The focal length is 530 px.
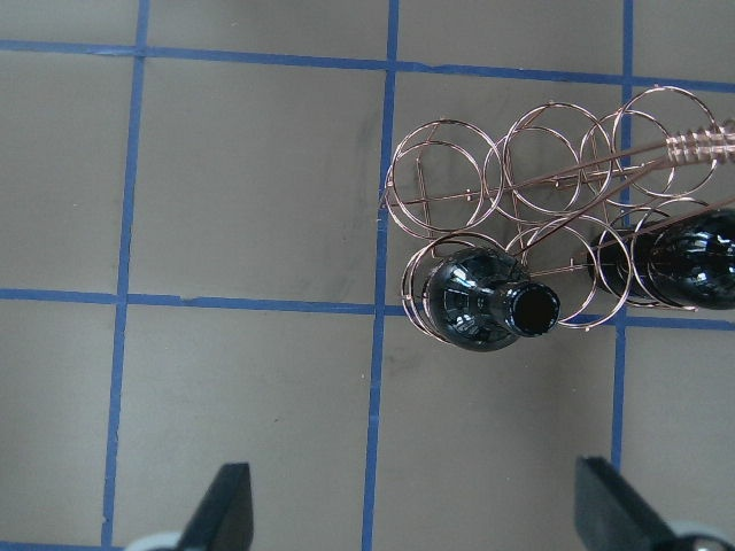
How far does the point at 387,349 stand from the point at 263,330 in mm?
120

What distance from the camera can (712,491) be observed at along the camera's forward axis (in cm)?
51.9

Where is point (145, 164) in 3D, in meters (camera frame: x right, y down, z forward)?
(-0.219, -0.103, 0.507)

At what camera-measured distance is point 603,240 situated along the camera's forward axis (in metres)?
0.470

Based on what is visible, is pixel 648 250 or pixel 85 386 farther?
pixel 85 386

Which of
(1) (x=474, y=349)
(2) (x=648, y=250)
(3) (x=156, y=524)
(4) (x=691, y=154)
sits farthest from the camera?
(3) (x=156, y=524)

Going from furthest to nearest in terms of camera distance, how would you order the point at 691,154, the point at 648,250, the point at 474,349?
the point at 648,250 > the point at 474,349 > the point at 691,154

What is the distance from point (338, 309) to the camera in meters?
0.511

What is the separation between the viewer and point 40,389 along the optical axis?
1.631ft

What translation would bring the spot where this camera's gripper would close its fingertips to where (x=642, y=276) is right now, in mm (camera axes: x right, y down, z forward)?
(196, -57, 248)

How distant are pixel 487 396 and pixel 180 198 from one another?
0.351 metres

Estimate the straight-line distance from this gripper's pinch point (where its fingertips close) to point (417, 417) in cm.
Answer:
36.1

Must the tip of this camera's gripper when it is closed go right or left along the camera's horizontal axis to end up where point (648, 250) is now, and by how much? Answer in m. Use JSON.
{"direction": "right", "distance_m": 0.197}

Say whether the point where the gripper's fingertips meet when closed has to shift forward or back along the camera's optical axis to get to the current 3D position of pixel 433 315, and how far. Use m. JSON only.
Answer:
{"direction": "forward", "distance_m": 0.198}

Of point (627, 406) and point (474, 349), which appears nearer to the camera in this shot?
point (474, 349)

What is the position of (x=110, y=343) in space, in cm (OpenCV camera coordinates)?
(-24.9, 6.8, 50.1)

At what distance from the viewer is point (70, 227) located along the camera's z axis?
1.649 feet

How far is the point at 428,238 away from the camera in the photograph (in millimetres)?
467

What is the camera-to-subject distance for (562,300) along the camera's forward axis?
0.517 m

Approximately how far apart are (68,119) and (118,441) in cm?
31.0

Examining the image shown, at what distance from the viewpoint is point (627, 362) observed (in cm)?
52.0

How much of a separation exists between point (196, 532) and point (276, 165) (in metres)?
0.435

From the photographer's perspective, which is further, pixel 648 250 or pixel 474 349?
pixel 648 250

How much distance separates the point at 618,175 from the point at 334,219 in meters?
0.267

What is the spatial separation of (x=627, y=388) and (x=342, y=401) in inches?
10.97

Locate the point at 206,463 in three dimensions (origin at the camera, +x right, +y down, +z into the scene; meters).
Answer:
(-0.159, 0.181, 0.502)

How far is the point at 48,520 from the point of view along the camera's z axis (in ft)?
1.622
